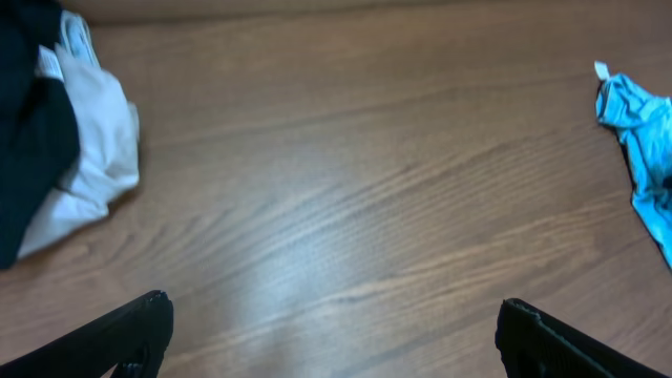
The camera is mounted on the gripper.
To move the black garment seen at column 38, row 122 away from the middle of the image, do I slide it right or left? Left
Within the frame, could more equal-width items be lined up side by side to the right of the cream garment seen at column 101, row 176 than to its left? Yes
